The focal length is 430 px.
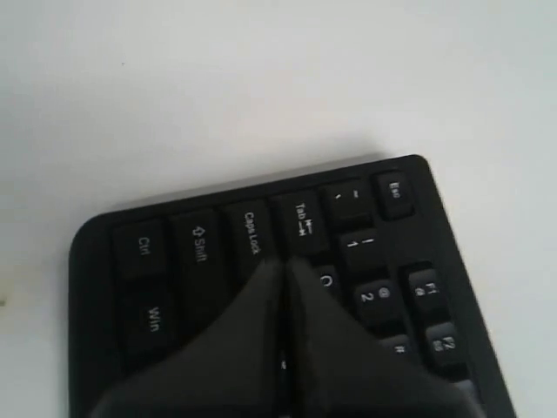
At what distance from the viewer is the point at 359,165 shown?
17.1 cm

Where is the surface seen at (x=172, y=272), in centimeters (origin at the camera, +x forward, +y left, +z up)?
(14.8, 3.6, -2.8)

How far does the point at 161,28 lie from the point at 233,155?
7.0 cm

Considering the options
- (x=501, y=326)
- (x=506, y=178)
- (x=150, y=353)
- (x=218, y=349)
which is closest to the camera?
(x=218, y=349)

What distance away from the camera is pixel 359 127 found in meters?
0.193

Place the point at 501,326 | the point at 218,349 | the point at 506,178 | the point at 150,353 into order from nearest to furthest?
the point at 218,349
the point at 150,353
the point at 501,326
the point at 506,178

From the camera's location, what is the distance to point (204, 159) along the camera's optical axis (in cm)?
18.0

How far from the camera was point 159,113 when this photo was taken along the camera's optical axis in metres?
0.185

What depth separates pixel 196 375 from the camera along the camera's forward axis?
60 millimetres

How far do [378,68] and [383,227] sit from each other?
84 millimetres

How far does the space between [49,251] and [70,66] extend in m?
0.080

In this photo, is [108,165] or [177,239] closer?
[177,239]

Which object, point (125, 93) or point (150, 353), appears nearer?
point (150, 353)

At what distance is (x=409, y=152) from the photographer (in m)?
0.192

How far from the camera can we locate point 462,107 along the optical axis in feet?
0.663

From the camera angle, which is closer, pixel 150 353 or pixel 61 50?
pixel 150 353

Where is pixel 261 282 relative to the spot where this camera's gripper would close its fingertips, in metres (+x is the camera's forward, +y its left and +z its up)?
(-0.021, 0.005, 0.013)

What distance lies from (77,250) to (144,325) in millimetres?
37

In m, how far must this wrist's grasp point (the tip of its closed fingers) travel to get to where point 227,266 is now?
0.036

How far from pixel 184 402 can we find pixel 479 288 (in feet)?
0.512

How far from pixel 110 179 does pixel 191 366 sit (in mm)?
126

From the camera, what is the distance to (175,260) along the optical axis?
149mm

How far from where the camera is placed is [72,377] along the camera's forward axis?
5.51 inches

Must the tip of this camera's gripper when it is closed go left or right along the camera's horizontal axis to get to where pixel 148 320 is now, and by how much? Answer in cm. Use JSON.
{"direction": "left", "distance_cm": 4.4}

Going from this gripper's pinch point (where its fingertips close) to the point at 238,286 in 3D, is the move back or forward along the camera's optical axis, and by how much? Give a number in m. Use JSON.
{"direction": "forward", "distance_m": 0.029}

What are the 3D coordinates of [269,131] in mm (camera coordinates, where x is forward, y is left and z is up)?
(188, 4, 27)

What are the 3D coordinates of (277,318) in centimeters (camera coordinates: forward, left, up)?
(8.9, 0.0, -2.6)
